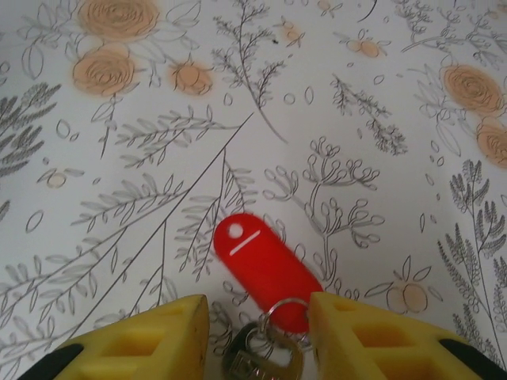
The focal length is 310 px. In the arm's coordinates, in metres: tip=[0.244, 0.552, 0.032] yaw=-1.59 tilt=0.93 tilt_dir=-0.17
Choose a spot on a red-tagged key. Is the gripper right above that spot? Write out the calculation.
Red-tagged key: at (265, 267)
Going straight down, the gripper lands at: (251, 312)
Error right in the image ≈ 0.004 m
Error up in the image ≈ 0.014 m
Image right, in the arm's axes = (cos(yaw), sin(yaw)) = (cos(-1.59), sin(-1.59)) = (-0.019, -1.000)
Image up, in the arm's axes = (-sin(yaw), cos(yaw)) = (1.000, -0.019)
Move = error right × image right + error up × image up = 0.004 × (-0.019, -1.000) + 0.014 × (1.000, -0.019) = (0.014, -0.004) m
Goal = tip + move = (0.244, 0.552) + (0.014, -0.004) = (0.258, 0.548) m
Length of the move = √(0.014² + (-0.004)²) = 0.015 m
Lined up (within 0.02 m)? 0.015 < 0.02, so yes
